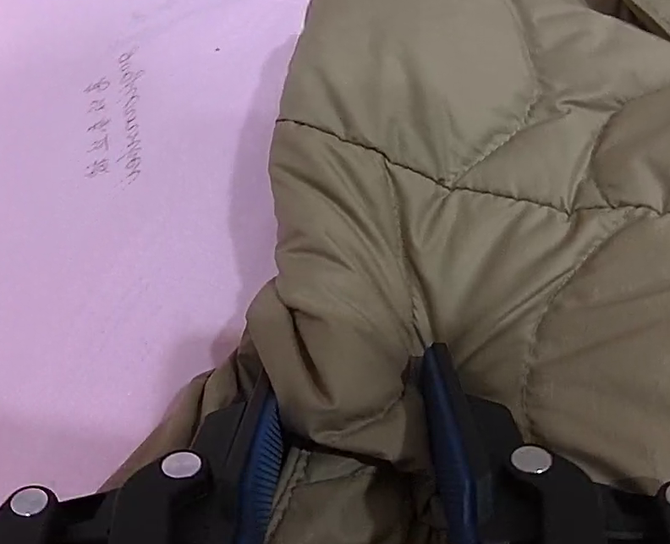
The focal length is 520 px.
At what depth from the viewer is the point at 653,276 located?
0.105 m

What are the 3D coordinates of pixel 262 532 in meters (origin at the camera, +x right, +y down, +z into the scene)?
(-0.012, 0.043, 0.077)

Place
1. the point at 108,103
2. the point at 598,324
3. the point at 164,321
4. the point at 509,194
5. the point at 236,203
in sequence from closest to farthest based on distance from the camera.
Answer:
the point at 598,324 → the point at 509,194 → the point at 164,321 → the point at 236,203 → the point at 108,103

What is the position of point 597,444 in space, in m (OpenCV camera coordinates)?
(0.054, 0.037, 0.094)

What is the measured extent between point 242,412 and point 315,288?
0.111ft

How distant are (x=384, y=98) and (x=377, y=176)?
0.073ft

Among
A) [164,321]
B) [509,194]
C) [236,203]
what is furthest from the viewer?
[236,203]

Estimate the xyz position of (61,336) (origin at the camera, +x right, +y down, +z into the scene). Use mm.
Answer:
(-88, 22, 150)

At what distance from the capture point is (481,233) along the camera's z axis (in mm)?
123

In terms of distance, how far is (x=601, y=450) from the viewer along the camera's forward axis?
9.3cm

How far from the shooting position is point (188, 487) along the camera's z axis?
70 mm

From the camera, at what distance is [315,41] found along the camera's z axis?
0.137 m

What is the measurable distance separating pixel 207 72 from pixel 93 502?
199mm

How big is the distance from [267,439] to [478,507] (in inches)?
1.58

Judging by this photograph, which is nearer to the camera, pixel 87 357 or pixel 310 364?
pixel 310 364

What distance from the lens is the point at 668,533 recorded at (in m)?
0.055

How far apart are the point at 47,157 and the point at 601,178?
0.215 m

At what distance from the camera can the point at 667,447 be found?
3.37 inches

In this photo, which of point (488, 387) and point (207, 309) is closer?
point (488, 387)

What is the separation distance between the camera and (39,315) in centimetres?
15.5

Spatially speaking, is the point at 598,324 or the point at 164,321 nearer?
the point at 598,324

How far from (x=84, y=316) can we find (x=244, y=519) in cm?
10.9

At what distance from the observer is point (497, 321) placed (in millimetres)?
116
